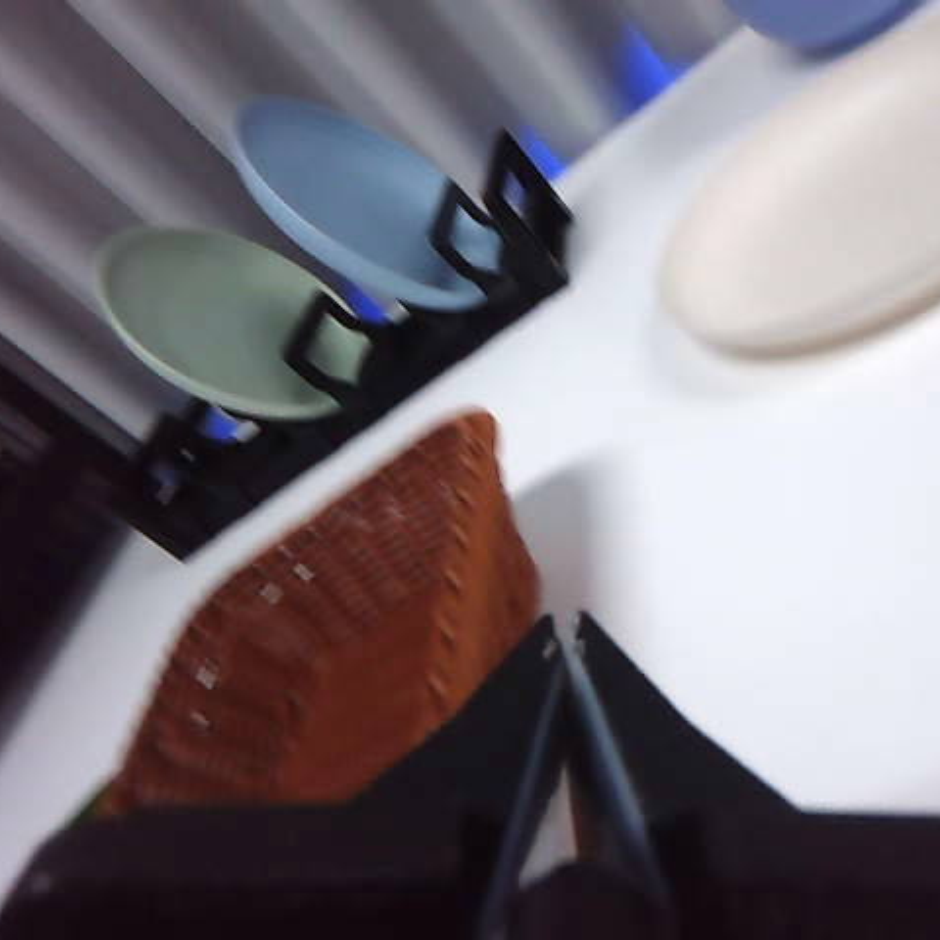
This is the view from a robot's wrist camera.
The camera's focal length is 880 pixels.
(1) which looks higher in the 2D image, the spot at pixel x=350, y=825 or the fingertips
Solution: The fingertips
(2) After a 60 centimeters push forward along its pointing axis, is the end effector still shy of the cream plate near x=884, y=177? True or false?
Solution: False
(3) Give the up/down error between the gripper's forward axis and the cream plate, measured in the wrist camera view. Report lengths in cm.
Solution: 4.9 centimeters up
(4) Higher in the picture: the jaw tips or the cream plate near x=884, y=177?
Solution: The cream plate near x=884, y=177
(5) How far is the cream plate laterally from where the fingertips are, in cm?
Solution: 14.7 centimeters right
